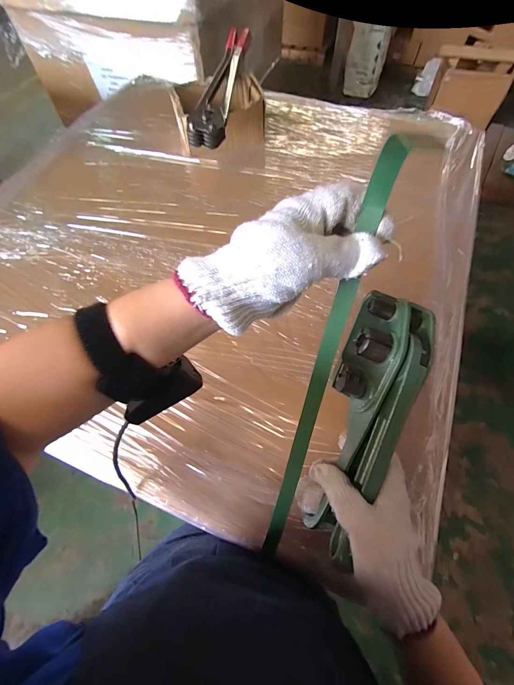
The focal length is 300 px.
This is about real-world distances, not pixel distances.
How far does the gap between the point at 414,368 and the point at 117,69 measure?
1.92m

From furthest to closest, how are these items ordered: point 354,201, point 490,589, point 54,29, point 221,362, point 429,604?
point 54,29 → point 490,589 → point 221,362 → point 429,604 → point 354,201

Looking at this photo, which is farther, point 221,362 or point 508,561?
point 508,561

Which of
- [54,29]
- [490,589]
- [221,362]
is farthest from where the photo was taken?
[54,29]

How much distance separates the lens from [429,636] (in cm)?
23.5

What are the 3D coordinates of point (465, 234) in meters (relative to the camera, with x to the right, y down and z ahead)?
(0.407, -0.211, 0.583)

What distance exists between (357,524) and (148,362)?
22.5 cm

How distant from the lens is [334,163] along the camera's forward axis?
69.9 centimetres

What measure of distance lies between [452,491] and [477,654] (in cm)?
47.6

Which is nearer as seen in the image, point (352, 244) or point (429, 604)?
point (352, 244)

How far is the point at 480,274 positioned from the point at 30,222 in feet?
7.07

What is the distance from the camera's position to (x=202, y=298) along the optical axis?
0.20 m

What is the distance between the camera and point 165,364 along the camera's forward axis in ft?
0.78

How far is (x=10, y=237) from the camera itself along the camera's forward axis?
0.60 meters

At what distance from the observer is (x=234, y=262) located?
0.20m

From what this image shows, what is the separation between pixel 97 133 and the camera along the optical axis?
776mm

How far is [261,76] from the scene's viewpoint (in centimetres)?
175.6

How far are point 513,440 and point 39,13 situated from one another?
9.279 ft

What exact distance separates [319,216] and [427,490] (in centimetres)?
35.6

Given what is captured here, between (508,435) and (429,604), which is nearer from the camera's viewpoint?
(429,604)

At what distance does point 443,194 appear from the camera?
2.017ft

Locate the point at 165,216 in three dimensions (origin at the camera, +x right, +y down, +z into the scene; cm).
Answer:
(-19.6, -27.0, 64.2)

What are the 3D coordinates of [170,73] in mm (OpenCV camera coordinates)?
(-376, -1172, 1300)
